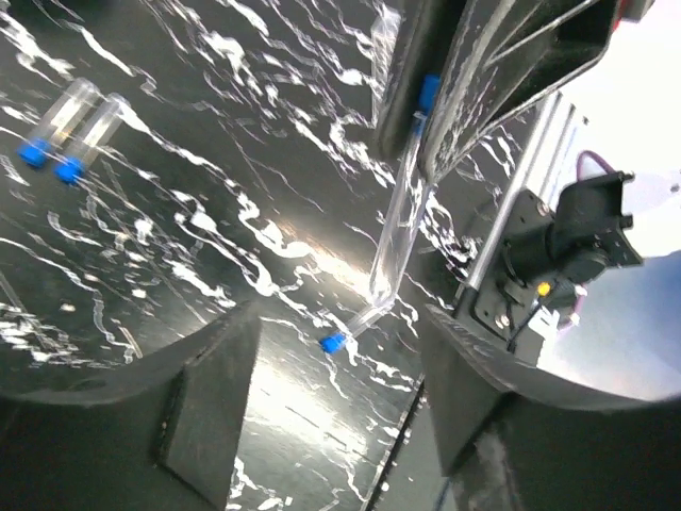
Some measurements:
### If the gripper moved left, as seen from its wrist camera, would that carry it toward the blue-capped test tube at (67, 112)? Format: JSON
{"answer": "yes"}

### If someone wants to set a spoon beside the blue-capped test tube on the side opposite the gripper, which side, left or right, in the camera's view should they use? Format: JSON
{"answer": "left"}

